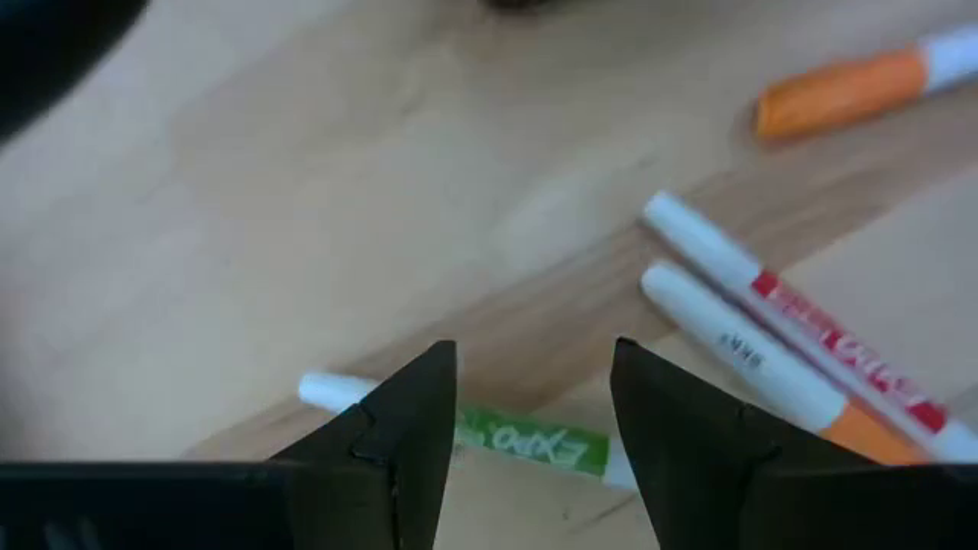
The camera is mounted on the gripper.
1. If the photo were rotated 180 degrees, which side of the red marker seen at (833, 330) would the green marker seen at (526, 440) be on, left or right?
right
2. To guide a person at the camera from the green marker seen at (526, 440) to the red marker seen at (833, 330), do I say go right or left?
right
